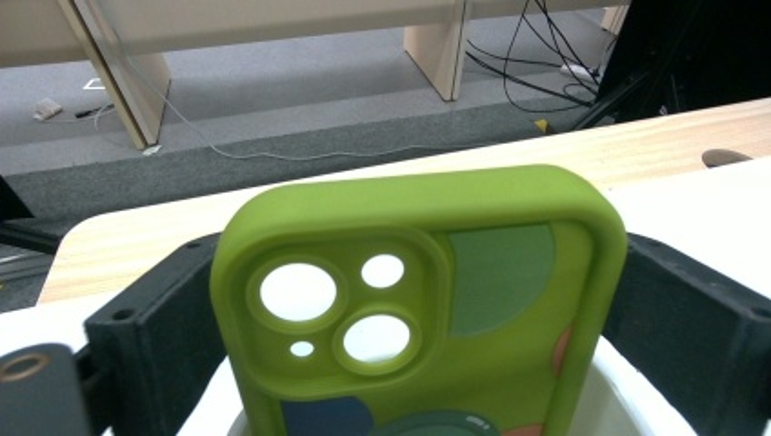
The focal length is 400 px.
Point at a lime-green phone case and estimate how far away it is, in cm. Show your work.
Location: (413, 289)
Opposite edges: (213, 300), (610, 300)
Apparent size = 610 - 213 = 397 px
Physical size ≈ 6.9 cm
Distance = focal length * physical size / apparent size = 400 * 6.9 / 397 = 7.0 cm
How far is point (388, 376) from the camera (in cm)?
7.4
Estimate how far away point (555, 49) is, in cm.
195.0
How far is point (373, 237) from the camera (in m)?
0.06
